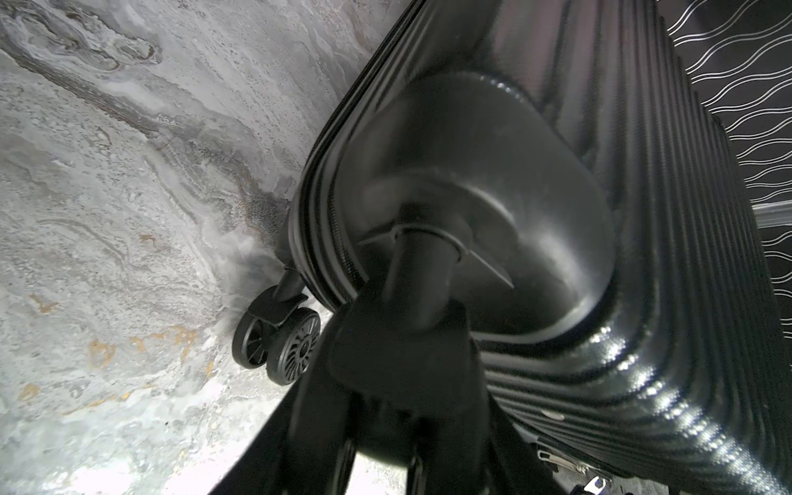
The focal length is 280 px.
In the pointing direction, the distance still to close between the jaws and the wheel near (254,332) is 9.4 cm.
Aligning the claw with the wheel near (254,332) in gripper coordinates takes 10.4 cm to the left and 6.6 cm down.
